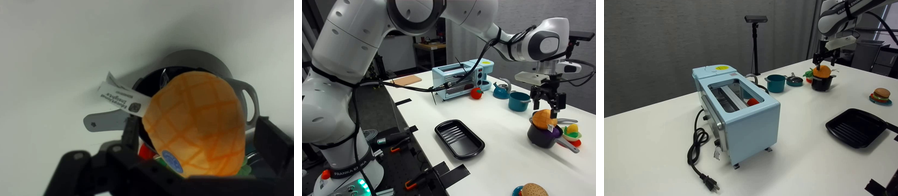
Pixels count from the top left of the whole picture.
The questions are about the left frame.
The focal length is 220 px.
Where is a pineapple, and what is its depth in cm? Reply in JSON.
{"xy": [200, 109], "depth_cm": 15.3}
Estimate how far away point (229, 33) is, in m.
0.265
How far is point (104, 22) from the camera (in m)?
0.292
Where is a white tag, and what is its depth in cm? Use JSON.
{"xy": [125, 99], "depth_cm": 17.6}
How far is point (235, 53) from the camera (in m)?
0.272
